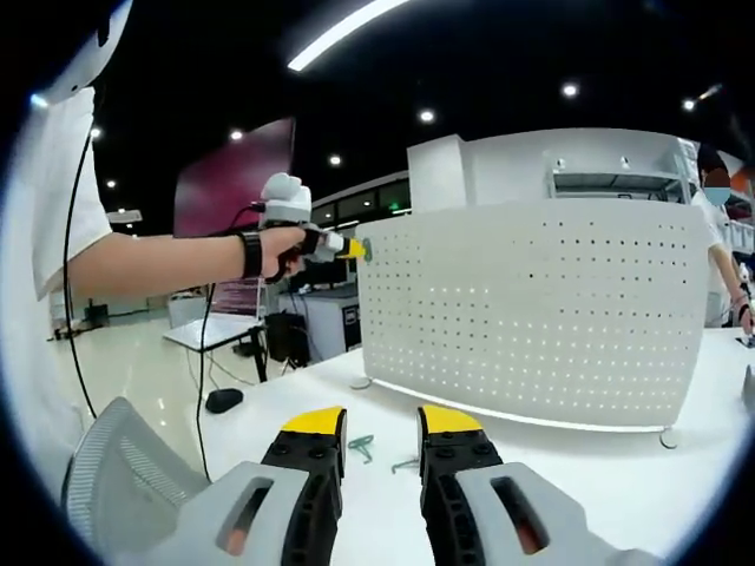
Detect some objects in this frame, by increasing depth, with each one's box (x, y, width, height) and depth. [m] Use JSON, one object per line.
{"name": "green plastic hook", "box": [347, 435, 27, 28], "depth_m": 0.337}
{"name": "large display screen", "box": [173, 119, 121, 197], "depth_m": 0.671}
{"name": "white folding table", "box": [163, 312, 105, 71], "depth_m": 0.687}

